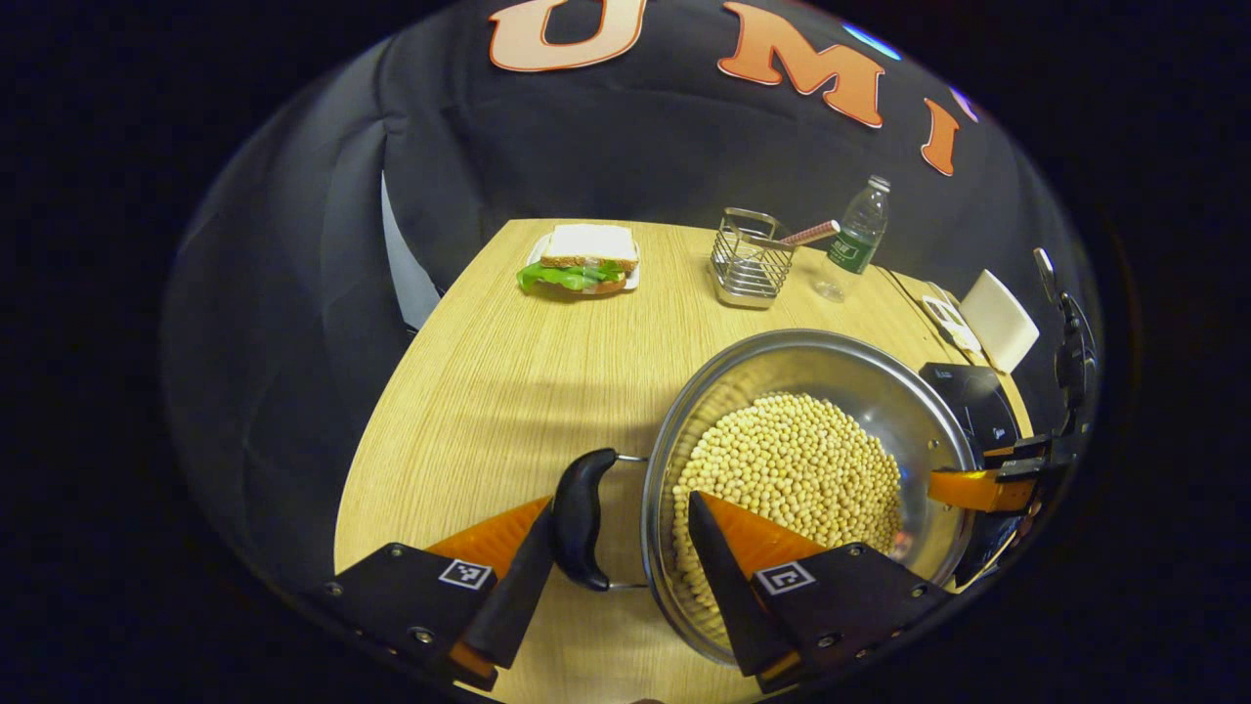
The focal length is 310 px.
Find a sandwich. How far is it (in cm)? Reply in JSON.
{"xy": [588, 260], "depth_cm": 31.7}
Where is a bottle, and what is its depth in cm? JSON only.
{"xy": [862, 228], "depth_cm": 29.4}
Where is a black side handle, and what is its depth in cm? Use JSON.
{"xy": [575, 502], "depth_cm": 12.5}
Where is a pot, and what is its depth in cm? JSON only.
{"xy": [814, 363], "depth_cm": 21.6}
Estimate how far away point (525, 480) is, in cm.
19.2
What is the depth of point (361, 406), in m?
0.482
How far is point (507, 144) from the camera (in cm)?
45.0
